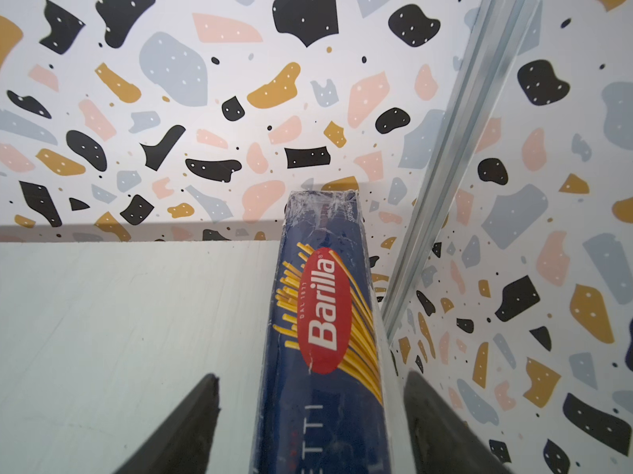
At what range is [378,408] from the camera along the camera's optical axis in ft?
0.40

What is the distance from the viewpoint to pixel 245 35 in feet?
0.77

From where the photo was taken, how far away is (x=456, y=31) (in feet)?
0.84

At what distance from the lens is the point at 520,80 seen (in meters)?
0.24

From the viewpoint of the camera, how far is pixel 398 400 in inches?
6.32

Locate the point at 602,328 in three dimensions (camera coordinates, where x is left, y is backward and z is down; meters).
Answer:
(-0.216, -0.204, 0.065)

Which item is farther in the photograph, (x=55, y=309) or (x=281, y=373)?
(x=55, y=309)

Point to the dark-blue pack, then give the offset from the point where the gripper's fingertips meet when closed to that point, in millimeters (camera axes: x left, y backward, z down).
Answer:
[322, 312], offset (-6, -58, -10)

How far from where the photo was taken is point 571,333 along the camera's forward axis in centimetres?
22.5

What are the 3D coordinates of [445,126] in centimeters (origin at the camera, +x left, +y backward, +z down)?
(-14.5, -30.2, -11.6)

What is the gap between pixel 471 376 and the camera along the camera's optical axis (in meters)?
0.34

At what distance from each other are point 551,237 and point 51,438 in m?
0.37

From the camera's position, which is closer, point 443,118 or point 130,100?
point 130,100

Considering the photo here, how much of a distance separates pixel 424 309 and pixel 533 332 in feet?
0.60

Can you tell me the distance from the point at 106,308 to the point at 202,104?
19.2 cm

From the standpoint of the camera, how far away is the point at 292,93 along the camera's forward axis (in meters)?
0.27

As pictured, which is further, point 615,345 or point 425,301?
point 425,301

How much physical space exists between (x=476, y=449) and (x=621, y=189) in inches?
9.00
